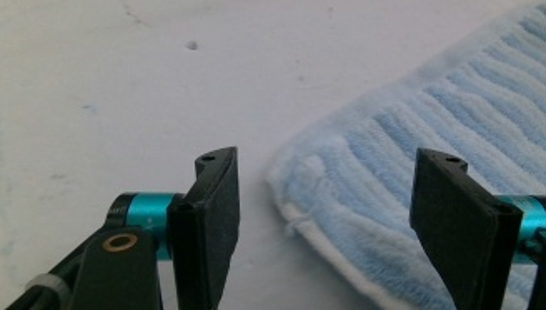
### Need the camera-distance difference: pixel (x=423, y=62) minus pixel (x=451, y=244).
Pixel (x=423, y=62) sits deeper in the scene than pixel (x=451, y=244), by 4.4 inches.

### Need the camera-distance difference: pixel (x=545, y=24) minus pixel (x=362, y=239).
Pixel (x=545, y=24) sits deeper in the scene than pixel (x=362, y=239), by 3.4 inches.

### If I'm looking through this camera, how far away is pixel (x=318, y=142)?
Relative to the camera, pixel (x=318, y=142) sits at a depth of 6.0 inches.

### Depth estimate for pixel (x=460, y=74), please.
The depth of pixel (x=460, y=74) is 7.3 inches.

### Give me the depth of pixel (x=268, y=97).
The depth of pixel (x=268, y=97) is 6.6 inches.

